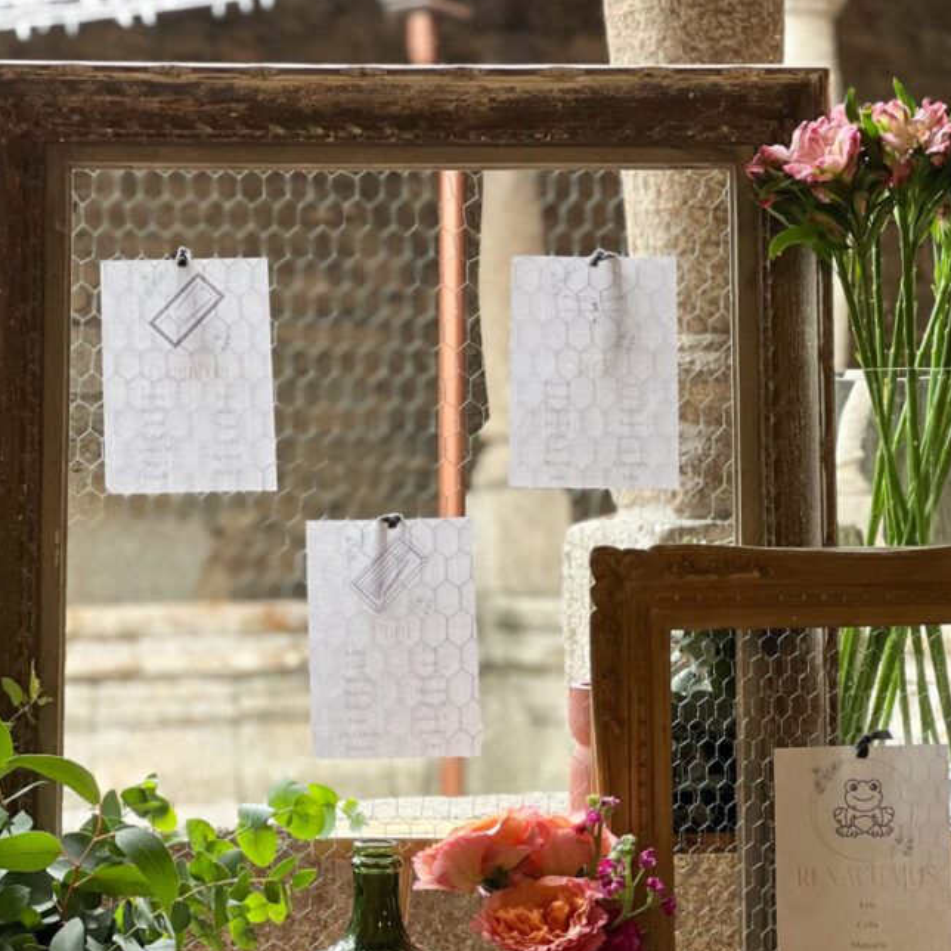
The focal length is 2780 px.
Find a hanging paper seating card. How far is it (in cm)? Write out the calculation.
Position in the image: (188, 377)
Edges: (182, 250), (194, 492)
Apparent span = sqrt((194 - 182)^2 + (492 - 250)^2) = 242 px
True span: about 20.6 cm
Depth = focal length * true span / apparent span = 2780 * 20.6 / 242 = 236.6 cm
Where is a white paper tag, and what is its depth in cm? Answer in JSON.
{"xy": [866, 871], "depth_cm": 222.9}
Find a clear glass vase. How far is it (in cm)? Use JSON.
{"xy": [913, 508], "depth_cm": 238.2}
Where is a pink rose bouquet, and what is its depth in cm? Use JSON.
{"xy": [557, 894], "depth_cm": 211.2}
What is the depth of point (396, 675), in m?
2.359
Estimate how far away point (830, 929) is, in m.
2.221
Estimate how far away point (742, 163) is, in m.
2.386
